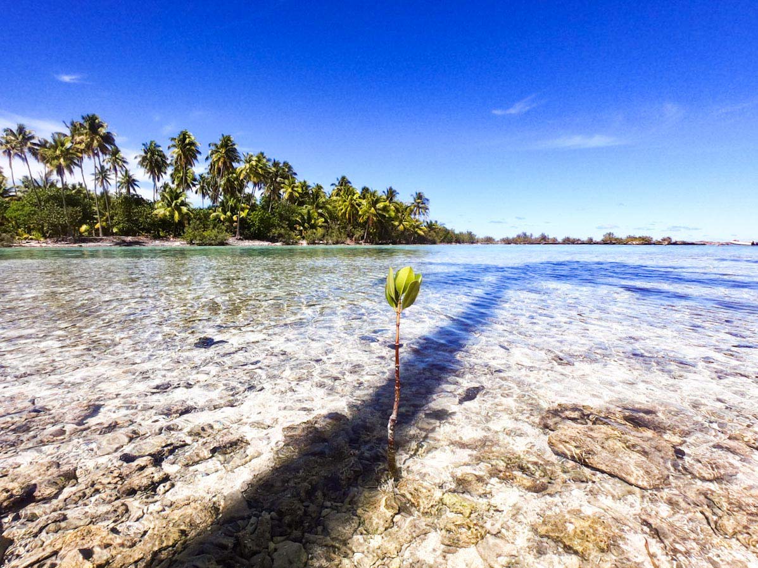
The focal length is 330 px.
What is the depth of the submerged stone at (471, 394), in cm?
318.4
